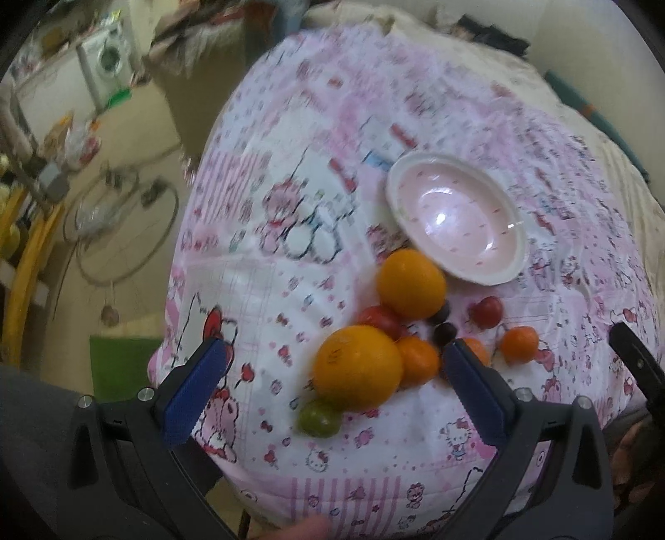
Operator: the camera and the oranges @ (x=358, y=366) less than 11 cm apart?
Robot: No
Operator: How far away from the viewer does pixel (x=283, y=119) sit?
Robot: Around 30.3 cm
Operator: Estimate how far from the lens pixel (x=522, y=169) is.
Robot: Around 36.7 cm
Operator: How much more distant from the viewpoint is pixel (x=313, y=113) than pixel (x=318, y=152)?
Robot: Around 4.3 cm
